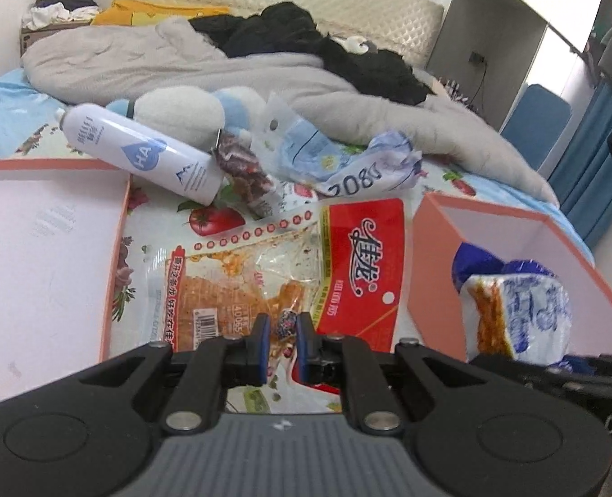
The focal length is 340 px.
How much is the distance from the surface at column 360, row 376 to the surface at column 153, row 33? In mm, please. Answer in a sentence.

Between the surface at column 360, row 376 and the surface at column 153, row 33, the distance is 1095 mm.

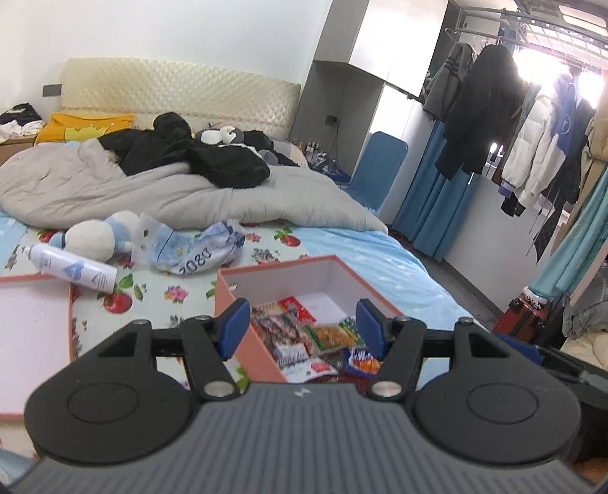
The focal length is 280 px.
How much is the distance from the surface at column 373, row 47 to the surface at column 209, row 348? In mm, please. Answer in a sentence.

Between the surface at column 373, row 47 and the surface at column 209, row 348, the distance is 2102 mm.

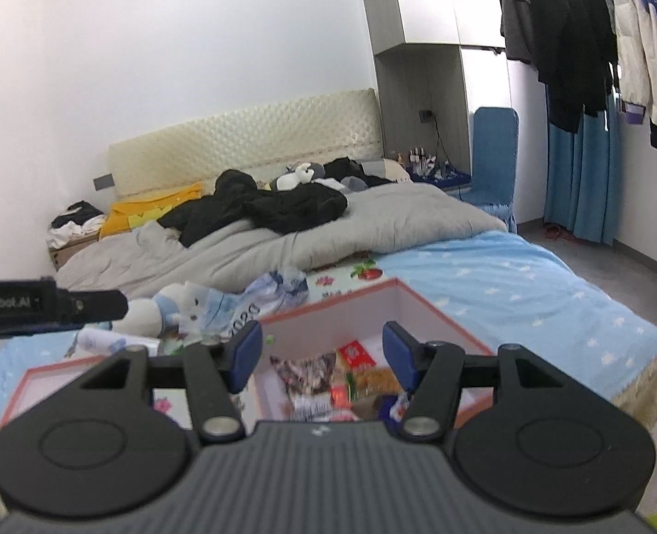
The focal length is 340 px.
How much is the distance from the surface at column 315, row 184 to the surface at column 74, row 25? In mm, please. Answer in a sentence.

Between the surface at column 315, row 184 and the surface at column 74, row 25, the distance is 2291 mm.

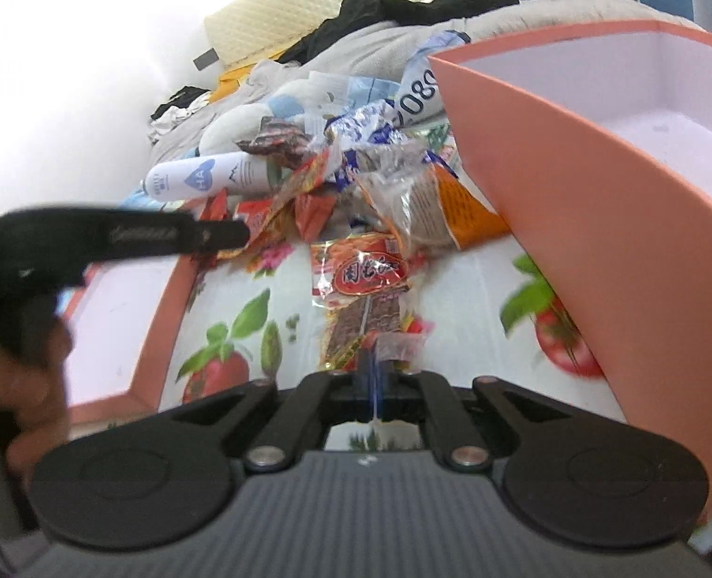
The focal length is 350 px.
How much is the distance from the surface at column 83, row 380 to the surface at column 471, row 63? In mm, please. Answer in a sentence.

Between the surface at column 83, row 380 and the surface at column 471, row 63, the distance is 557 mm.

